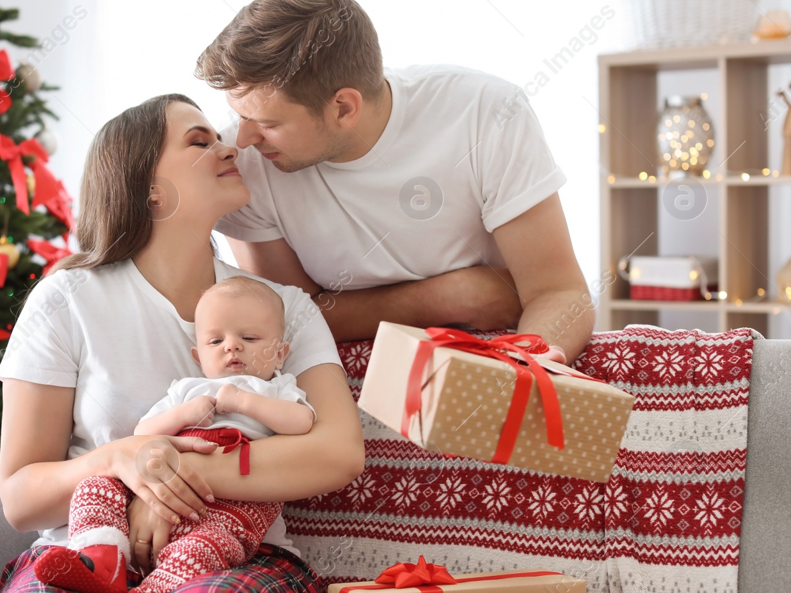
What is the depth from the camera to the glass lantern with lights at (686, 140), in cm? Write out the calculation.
Edge pixels: (691, 95), (692, 174)
True span parallel to the image plane ~ 30.6 cm
Span in the image = sqrt((692 - 691)**2 + (174 - 95)**2) = 79 px
Focal length ~ 930 px
Depth = focal length * true span / span in the image = 930 * 30.6 / 79 = 360.2 cm
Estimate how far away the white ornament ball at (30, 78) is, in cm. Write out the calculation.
Edge pixels: (21, 62), (38, 90)
True span parallel to the image plane ~ 9.6 cm
Span in the image = sqrt((38 - 21)**2 + (90 - 62)**2) = 33 px
Depth = focal length * true span / span in the image = 930 * 9.6 / 33 = 270.5 cm
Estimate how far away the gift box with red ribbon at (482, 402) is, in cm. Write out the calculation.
Edge pixels: (366, 369), (619, 447)
True span parallel to the image plane ~ 36.0 cm
Span in the image = sqrt((619 - 366)**2 + (447 - 369)**2) = 265 px
Depth = focal length * true span / span in the image = 930 * 36.0 / 265 = 126.3 cm
